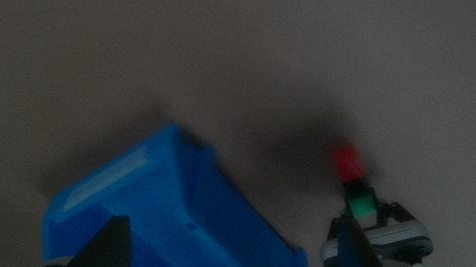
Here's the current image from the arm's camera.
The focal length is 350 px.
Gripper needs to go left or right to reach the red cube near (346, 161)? Right.
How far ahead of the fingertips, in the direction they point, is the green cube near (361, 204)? 29.0 cm.
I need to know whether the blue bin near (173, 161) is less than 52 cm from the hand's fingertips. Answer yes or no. Yes.
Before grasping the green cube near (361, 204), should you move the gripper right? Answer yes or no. Yes.
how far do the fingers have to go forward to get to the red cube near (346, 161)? 30.2 cm.
